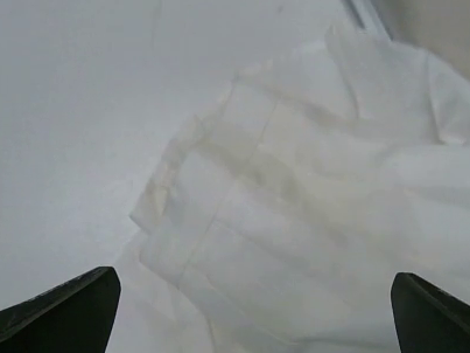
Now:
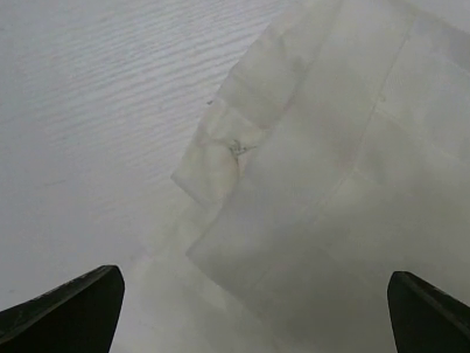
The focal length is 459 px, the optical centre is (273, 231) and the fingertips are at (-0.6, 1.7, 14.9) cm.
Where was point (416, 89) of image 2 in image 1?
[283, 136]
